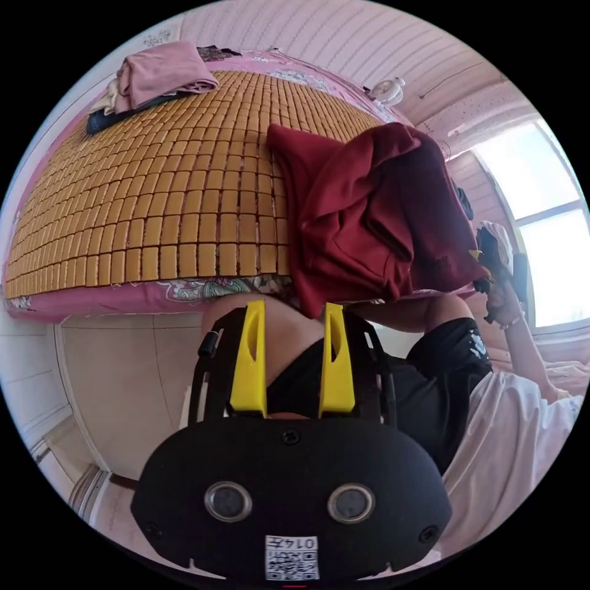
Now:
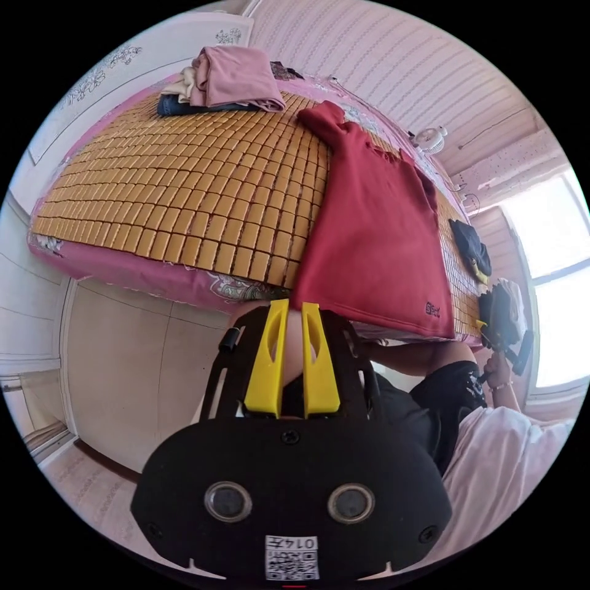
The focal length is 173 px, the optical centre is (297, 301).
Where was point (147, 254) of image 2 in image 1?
[96, 282]
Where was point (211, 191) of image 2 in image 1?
[144, 193]
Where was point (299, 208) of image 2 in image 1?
[242, 181]
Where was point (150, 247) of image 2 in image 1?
[96, 274]
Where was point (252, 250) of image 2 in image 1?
[197, 244]
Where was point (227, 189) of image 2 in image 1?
[159, 185]
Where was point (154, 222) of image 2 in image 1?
[95, 247]
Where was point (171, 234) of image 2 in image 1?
[111, 253]
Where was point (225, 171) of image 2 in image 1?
[156, 167]
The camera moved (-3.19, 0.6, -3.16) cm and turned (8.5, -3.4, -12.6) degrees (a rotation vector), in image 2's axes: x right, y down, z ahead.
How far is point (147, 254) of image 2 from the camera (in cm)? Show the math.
In image 1: (96, 282)
Lens distortion: too large to triangulate
Depth ≈ 17.4 cm
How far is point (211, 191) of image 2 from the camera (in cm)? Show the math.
In image 1: (144, 193)
Lens distortion: too large to triangulate
Depth ≈ 21.2 cm
